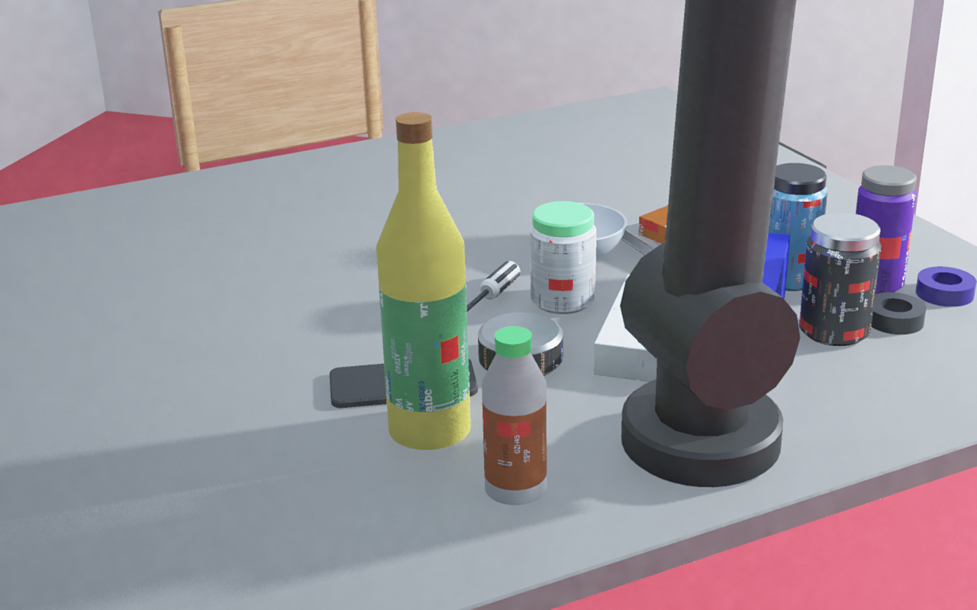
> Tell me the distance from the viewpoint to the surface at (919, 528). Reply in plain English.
About 94.5 inches from the camera.
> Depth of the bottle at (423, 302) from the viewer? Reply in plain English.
Looks like 44.6 inches.
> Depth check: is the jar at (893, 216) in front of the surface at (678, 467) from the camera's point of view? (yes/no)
no
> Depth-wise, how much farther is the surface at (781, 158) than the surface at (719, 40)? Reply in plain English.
Looks like 32.3 inches.
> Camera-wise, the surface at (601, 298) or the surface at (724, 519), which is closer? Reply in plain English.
The surface at (724, 519).
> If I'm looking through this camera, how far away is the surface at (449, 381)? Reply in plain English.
Approximately 46.3 inches.
